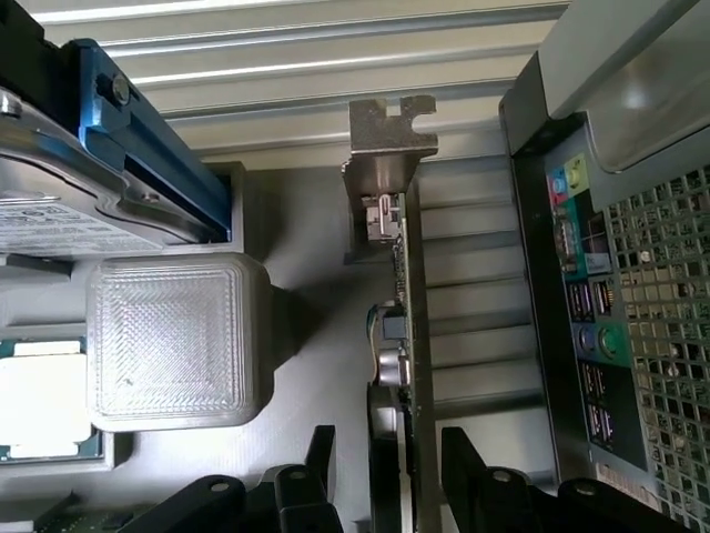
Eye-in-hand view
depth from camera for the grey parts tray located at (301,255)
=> The grey parts tray located at (301,255) sits about 21.3 centimeters away.
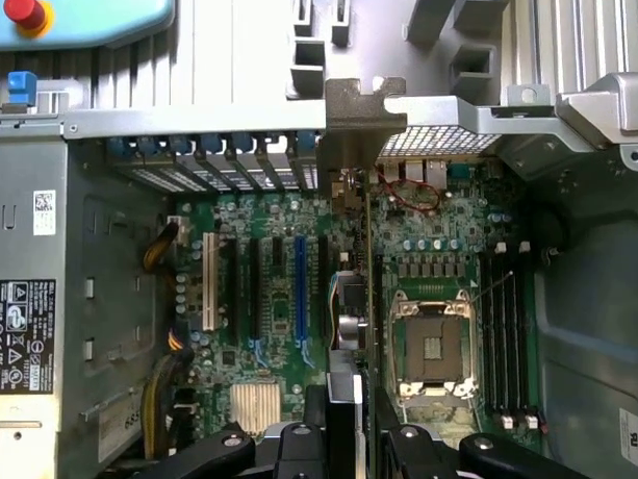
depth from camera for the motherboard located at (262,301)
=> The motherboard located at (262,301) sits about 37.1 centimeters away.
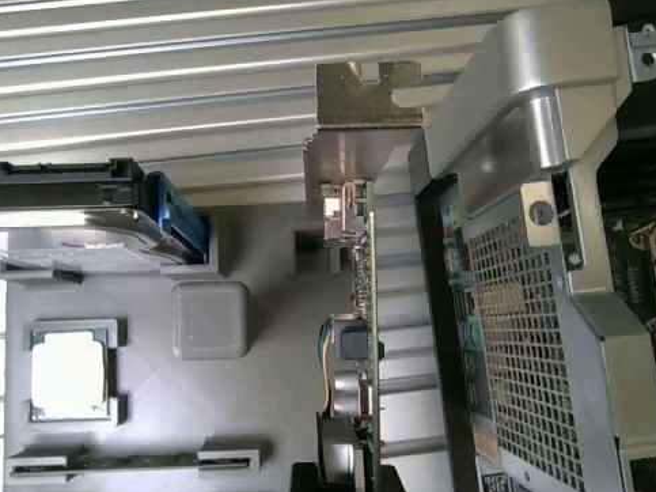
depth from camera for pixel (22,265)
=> Pixel (22,265) sits about 28.3 centimeters away.
